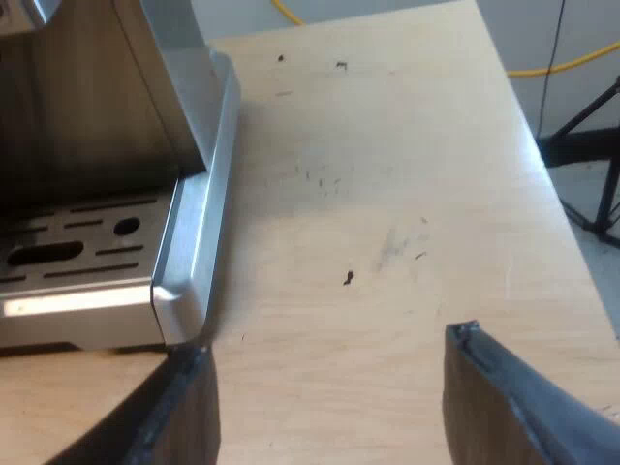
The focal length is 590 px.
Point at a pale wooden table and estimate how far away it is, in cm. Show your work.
Location: (387, 194)
Edges: (226, 244), (566, 226)
Apparent size = √((566 - 226)² + (244 - 226)²) = 340 px
Physical size ≈ 25.9 cm
Depth = focal length × physical size / apparent size = 590 × 25.9 / 340 = 44.9 cm
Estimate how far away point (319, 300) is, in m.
0.422
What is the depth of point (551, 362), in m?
0.362
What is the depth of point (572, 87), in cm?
130.4
